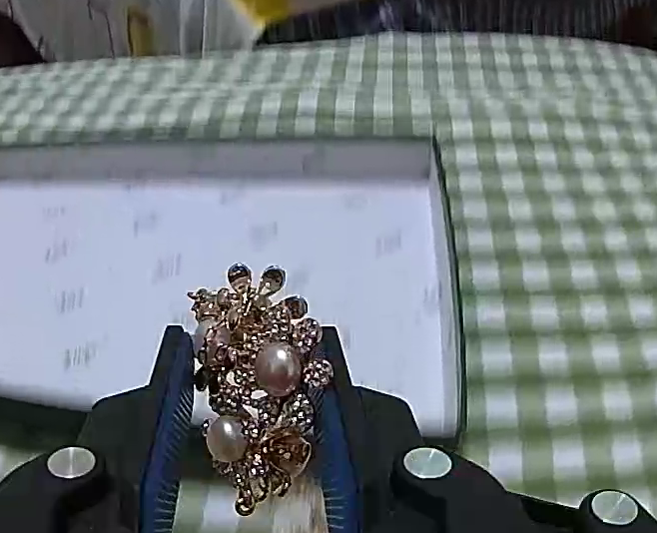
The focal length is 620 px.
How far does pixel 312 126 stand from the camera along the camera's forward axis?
1.458ft

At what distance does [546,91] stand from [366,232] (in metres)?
0.26

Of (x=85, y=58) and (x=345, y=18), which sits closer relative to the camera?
(x=345, y=18)

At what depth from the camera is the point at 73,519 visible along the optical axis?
2.69 inches

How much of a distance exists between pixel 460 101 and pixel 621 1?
91.8cm

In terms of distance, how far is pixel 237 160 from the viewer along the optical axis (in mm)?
396

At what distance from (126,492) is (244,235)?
29.6 centimetres

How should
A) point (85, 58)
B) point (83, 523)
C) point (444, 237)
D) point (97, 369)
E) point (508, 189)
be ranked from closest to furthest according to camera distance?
point (83, 523), point (97, 369), point (444, 237), point (508, 189), point (85, 58)

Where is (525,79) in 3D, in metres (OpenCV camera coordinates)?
(0.186, -0.167, 0.531)

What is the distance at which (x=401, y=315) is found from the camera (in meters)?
0.31

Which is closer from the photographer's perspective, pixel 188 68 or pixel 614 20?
pixel 188 68

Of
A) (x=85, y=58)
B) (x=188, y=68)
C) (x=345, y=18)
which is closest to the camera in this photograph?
(x=188, y=68)

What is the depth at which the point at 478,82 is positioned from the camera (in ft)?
1.73

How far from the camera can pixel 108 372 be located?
0.954ft

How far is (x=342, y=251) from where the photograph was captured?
352 mm

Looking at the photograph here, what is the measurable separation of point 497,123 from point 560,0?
69.7 centimetres

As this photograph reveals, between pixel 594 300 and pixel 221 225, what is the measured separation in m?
0.22

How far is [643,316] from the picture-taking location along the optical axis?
303 mm

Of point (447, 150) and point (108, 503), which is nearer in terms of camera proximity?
point (108, 503)

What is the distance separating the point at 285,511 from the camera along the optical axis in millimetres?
239

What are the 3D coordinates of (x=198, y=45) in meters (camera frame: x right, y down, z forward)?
(-0.145, -0.250, 0.655)

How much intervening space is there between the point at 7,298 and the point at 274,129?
0.23m

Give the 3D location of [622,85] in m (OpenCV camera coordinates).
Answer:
(0.287, -0.164, 0.526)
